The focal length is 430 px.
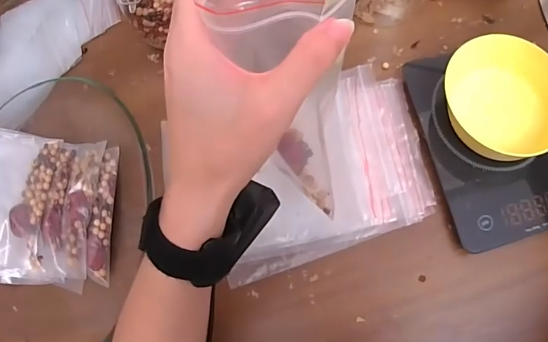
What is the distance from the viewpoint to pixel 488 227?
0.329 meters

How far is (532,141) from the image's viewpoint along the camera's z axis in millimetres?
329

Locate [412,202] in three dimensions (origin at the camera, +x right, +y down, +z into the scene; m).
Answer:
(0.120, 0.027, 0.356)

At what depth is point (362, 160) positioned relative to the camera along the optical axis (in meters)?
0.357

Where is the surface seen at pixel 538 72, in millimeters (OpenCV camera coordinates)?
(231, -91, 321)

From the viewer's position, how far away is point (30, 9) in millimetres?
517

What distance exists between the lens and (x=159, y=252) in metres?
0.234

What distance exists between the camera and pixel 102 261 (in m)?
0.371

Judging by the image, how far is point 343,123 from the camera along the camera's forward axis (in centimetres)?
36.5

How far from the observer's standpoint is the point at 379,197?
1.164ft

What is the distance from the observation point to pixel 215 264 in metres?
0.254

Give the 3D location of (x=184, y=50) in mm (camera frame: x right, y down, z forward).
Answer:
(-45, -57, 200)
